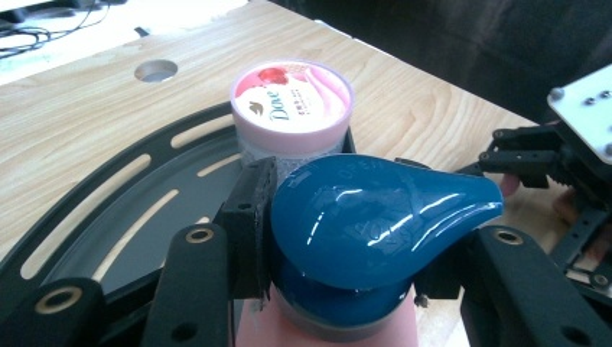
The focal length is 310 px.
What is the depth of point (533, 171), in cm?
23.0
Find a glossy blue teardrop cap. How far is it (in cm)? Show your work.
Pixel: (376, 210)
Edges: (274, 206), (455, 241)
Apparent span = √((455 − 274)² + (241 − 206)²) = 184 px
Actual span ≈ 4.6 cm
Distance = focal length × actual span / apparent span = 310 × 4.6 / 184 = 7.8 cm
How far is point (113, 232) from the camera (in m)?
0.234
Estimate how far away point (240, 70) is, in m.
0.389
